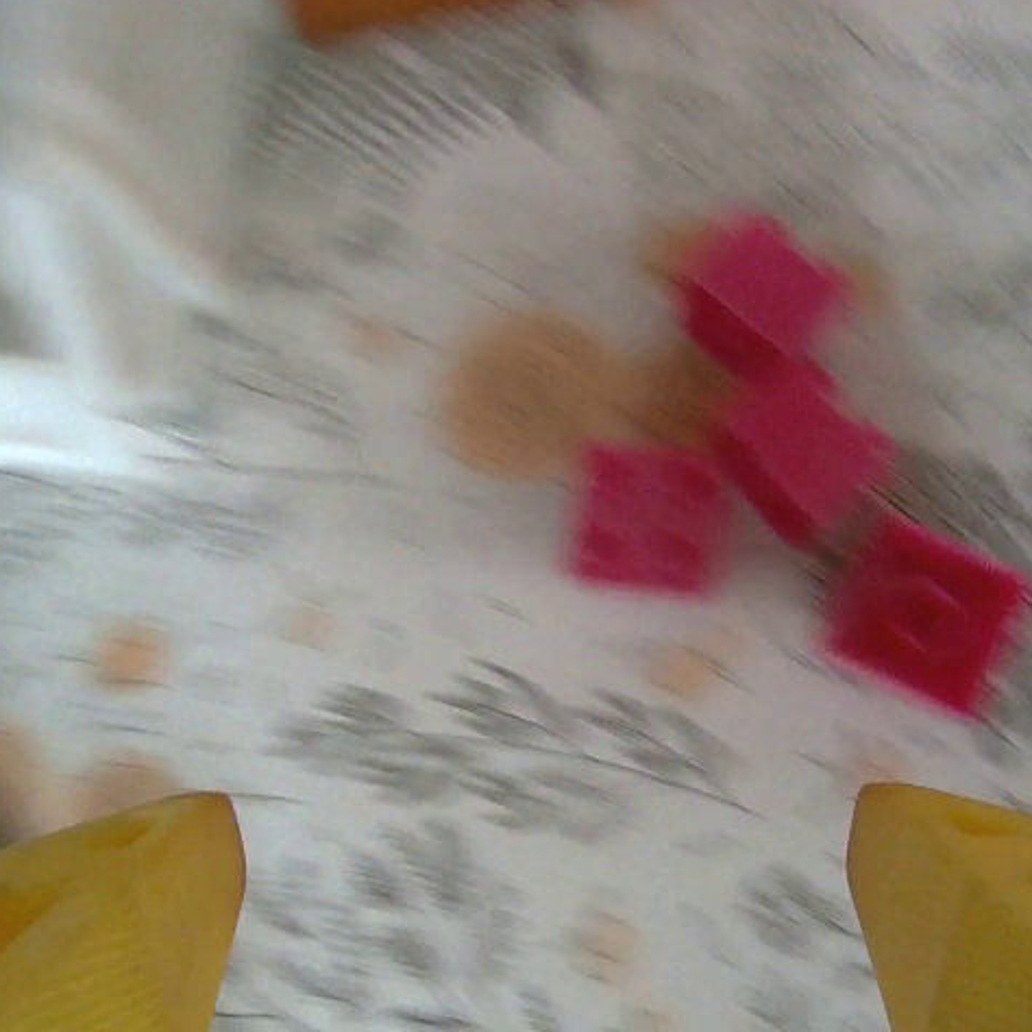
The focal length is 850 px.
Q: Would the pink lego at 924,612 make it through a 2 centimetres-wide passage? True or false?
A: False.
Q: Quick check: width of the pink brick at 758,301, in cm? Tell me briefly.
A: The pink brick at 758,301: about 3.1 centimetres.
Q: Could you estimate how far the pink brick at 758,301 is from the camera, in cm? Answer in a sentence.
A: That's 18.1 centimetres.
